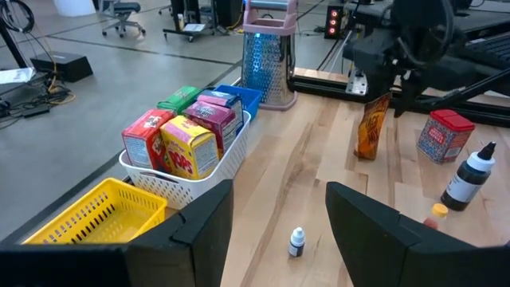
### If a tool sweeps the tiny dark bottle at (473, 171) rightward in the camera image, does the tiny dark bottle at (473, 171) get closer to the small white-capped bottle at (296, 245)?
no

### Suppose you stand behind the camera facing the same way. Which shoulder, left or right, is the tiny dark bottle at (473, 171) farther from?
left

